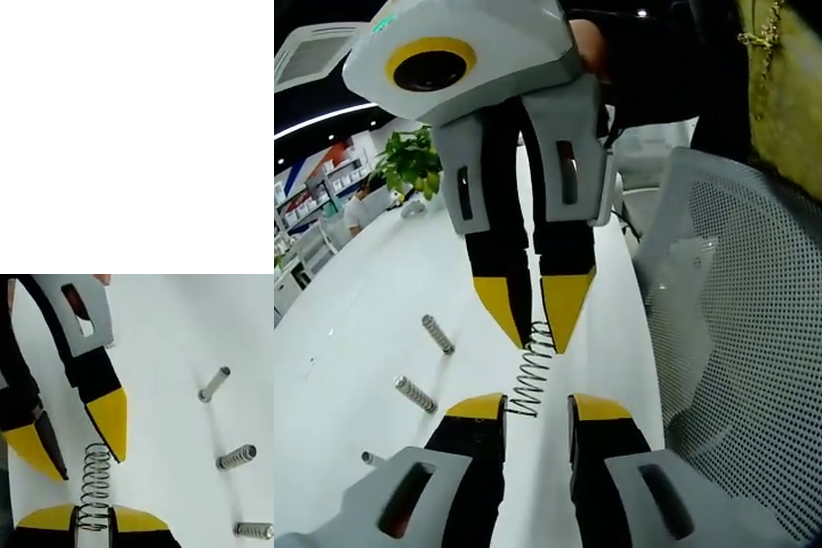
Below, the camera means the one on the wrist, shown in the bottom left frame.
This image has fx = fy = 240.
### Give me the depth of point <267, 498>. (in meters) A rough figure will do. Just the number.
0.24

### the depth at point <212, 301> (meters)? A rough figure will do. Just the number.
0.35

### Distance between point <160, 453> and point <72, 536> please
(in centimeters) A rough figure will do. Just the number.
17

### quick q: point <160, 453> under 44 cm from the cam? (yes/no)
yes

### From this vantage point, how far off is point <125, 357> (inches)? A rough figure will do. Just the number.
11

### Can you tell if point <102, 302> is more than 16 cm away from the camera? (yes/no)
no

